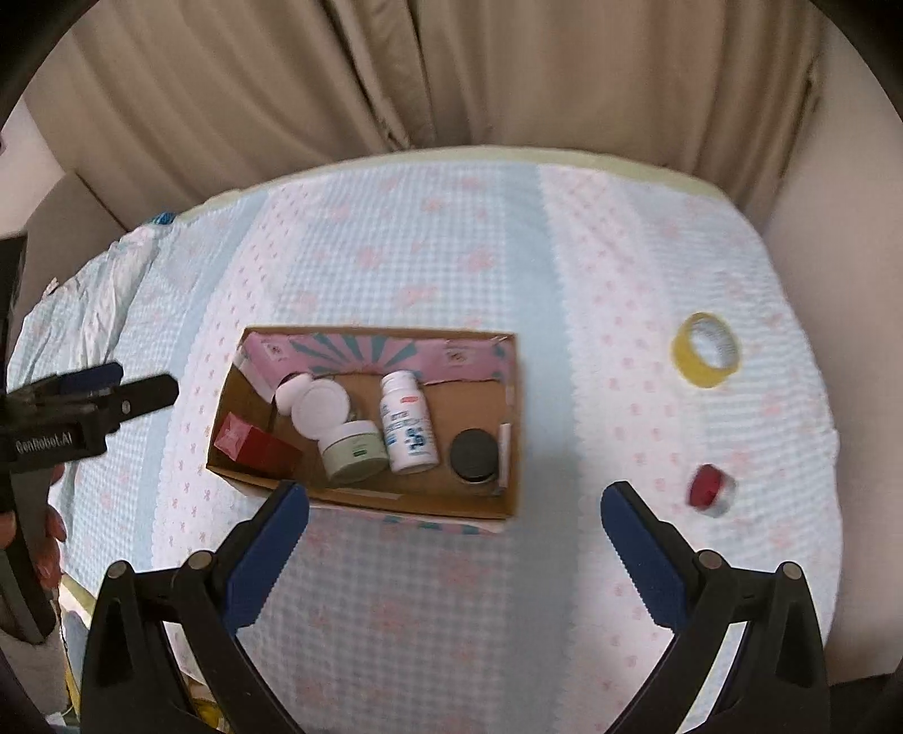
Operator: Moving the open cardboard box at (x=511, y=428) horizontally to reach the white round lid: right or left?
Robot: Left.
Operator: Quick one: in the image, is the black-lidded jar at (x=476, y=454) down or up from the blue-and-pink checked cover at (x=451, y=254)?
Robot: Down.
Operator: which way does the red box at (x=254, y=445) need to move to get to the open cardboard box at (x=511, y=428)? left or right?
Robot: Right.
Operator: Which vertical direction in the frame gets the open cardboard box at (x=511, y=428) over to the blue-and-pink checked cover at (x=451, y=254)?
Robot: Up.
Operator: The location of the white round lid at (x=320, y=410): how do I move the small red-topped jar at (x=711, y=490) there, using the camera's left/right, up/down and forward/back? In centimeters, please.
Robot: Left by 38.6 centimeters / up by 8.0 centimeters / forward by 5.9 centimeters.
Operator: Tell me whether the green jar at (x=353, y=448) is left or right of the small red-topped jar at (x=711, y=490) in the image.
Robot: Left.
